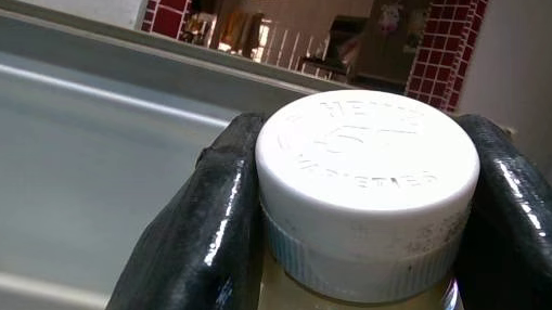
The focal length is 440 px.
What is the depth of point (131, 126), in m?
0.252
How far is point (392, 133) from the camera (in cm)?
7.7
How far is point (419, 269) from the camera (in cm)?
6.6
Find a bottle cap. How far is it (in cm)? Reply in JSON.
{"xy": [367, 171], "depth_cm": 6.7}
